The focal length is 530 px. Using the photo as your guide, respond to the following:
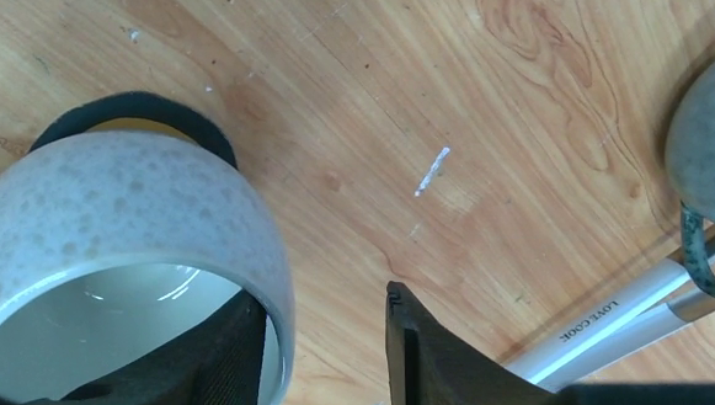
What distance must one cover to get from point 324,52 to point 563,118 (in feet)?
0.41

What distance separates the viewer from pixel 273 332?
133 mm

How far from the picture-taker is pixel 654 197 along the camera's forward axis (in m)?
0.31

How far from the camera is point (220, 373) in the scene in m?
0.09

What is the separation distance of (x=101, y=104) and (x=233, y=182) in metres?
0.07

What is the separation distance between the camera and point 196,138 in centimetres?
19.5

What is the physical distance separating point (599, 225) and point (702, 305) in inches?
3.85

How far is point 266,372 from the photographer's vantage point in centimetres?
13.7

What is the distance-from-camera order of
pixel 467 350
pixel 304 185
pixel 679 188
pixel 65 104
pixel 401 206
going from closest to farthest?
pixel 467 350, pixel 65 104, pixel 304 185, pixel 401 206, pixel 679 188

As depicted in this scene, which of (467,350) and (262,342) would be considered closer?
(467,350)

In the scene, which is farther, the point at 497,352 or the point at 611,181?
the point at 497,352

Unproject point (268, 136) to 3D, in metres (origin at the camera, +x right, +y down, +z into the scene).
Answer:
(-0.034, -0.026, 0.206)

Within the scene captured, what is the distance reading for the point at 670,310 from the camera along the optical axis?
12.66 inches

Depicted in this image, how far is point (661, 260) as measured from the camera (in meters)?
0.32

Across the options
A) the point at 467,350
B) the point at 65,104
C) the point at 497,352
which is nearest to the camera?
the point at 467,350

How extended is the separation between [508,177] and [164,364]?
20.8 centimetres

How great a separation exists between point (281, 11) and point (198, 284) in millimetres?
100

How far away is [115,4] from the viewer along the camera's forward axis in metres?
0.17

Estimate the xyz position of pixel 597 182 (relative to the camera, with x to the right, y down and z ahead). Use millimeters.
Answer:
(129, -10, 286)

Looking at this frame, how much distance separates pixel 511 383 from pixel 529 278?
0.763 feet

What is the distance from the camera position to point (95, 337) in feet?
0.56

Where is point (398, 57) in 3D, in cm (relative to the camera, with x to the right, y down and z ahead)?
(1.6, -5.7, 21.2)

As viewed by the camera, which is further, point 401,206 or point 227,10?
point 401,206
